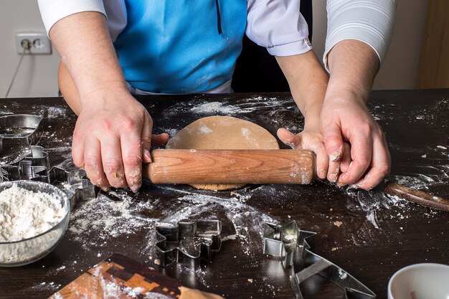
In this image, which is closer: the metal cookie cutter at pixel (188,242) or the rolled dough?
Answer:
the metal cookie cutter
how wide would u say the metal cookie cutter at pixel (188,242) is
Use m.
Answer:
0.082 meters
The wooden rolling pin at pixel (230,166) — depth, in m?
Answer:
1.070 meters
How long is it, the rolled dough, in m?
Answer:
0.165 meters
